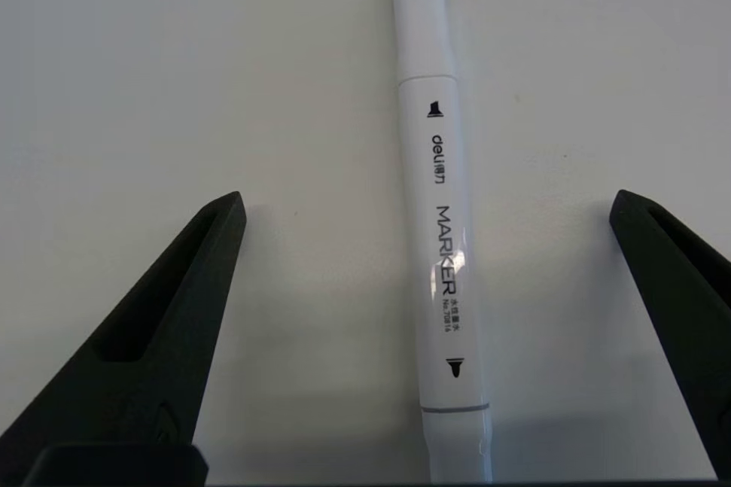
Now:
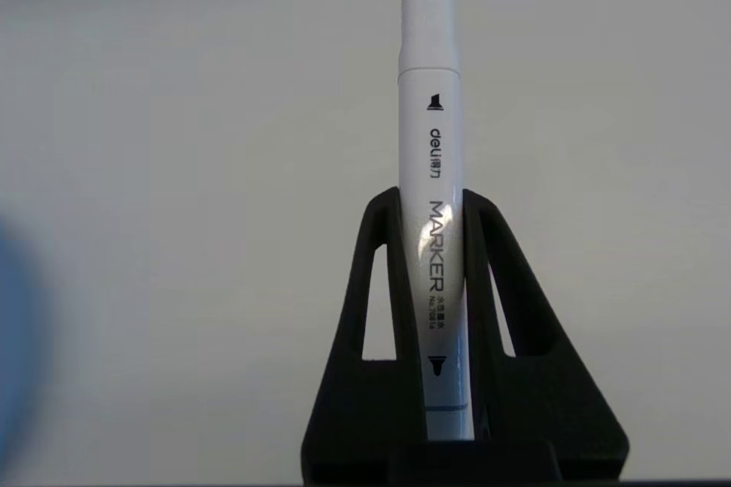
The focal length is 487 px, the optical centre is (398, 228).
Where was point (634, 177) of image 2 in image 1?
[641, 150]
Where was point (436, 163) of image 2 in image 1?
moved
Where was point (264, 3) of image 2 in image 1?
out of view
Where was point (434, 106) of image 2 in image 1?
moved
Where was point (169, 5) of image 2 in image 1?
out of view
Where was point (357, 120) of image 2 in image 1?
[123, 49]
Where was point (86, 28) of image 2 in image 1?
out of view
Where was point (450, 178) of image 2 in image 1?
moved
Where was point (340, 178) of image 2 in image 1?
[83, 158]
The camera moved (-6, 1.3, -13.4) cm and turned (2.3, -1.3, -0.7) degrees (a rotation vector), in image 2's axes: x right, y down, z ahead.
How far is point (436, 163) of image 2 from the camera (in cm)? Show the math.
In image 1: it moved, so can't triangulate
Depth ~ 11.4 cm
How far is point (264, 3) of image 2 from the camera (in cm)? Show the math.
In image 1: out of view, so can't triangulate
Depth ~ 31.7 cm
